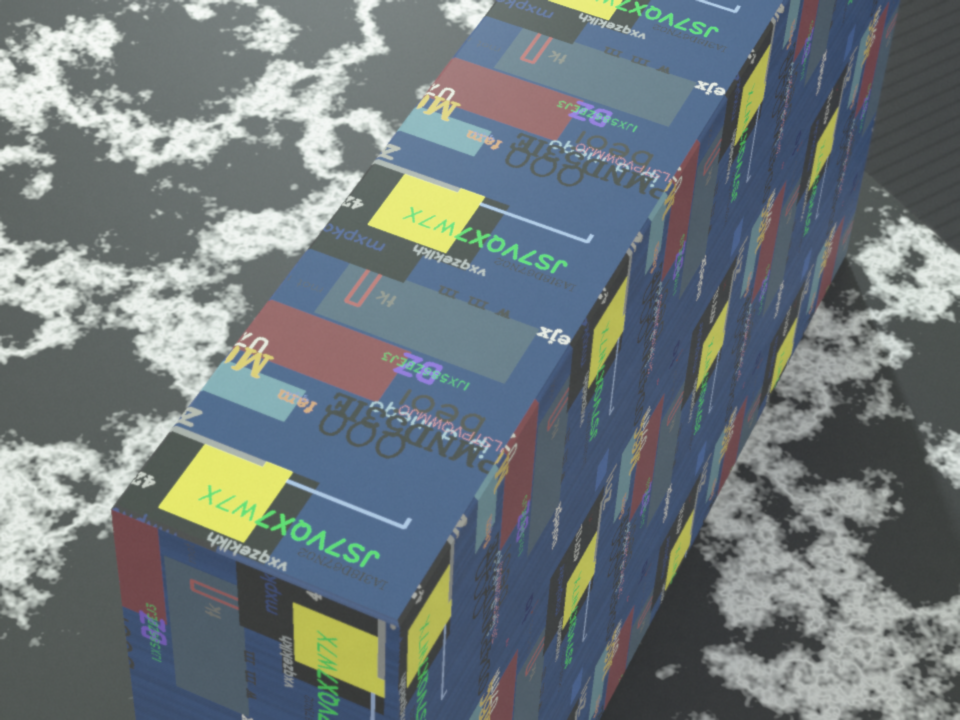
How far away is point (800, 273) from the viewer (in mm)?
651

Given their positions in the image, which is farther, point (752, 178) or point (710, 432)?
point (710, 432)

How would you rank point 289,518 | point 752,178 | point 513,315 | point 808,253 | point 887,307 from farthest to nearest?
1. point 887,307
2. point 808,253
3. point 752,178
4. point 513,315
5. point 289,518

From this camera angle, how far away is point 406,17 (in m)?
0.787

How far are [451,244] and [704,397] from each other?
143mm

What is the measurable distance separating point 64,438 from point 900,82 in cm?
152.7

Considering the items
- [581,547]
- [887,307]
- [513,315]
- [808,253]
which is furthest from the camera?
[887,307]

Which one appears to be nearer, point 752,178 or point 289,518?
point 289,518

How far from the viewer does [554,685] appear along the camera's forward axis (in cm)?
53.2

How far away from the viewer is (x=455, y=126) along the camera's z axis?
47.8 centimetres

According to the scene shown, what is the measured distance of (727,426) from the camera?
0.627 meters

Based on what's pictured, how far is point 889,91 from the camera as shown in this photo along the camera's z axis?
2.074 meters

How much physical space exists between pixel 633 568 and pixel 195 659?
16.7 centimetres

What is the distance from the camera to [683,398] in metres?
0.556

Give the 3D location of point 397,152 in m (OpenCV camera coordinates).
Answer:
(-0.016, -0.041, 0.472)

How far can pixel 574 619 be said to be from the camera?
527 millimetres

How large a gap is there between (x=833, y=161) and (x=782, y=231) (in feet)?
0.147

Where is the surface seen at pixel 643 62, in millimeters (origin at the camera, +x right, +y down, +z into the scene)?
(34, -61, 493)

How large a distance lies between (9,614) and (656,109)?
0.778 feet

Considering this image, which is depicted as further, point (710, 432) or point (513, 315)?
point (710, 432)

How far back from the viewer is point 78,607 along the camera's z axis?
619 millimetres

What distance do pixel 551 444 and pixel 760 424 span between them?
0.232 m

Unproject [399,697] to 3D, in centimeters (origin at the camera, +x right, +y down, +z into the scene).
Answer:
(-1.4, 5.8, 41.0)
